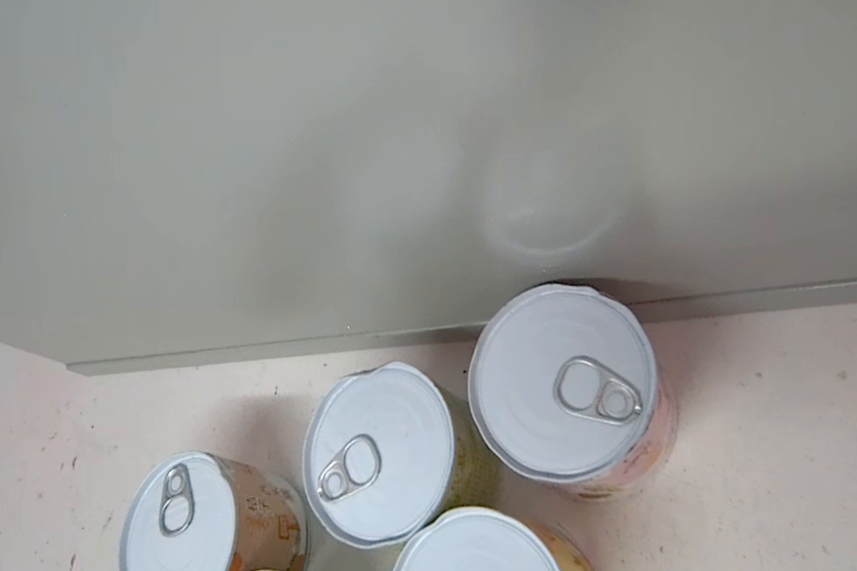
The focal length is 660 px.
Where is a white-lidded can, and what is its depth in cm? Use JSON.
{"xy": [574, 409], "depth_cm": 25.4}
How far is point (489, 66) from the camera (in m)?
0.167
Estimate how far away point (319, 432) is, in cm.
30.5
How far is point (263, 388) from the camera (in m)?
0.409
